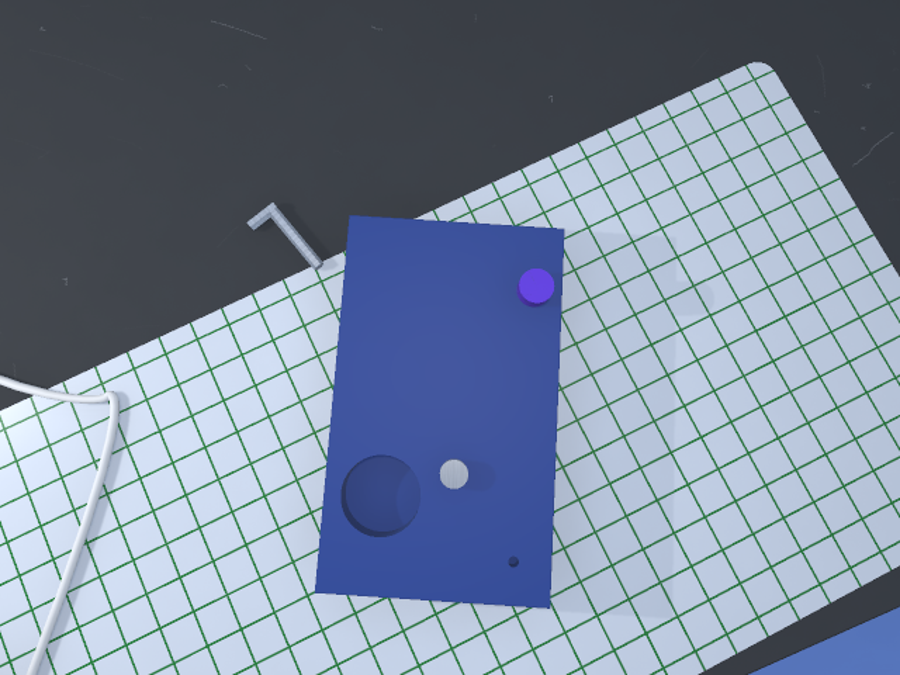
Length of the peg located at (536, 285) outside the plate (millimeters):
11
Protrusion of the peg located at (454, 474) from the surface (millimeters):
7
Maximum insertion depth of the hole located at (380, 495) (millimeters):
15
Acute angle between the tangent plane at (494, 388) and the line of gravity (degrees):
90
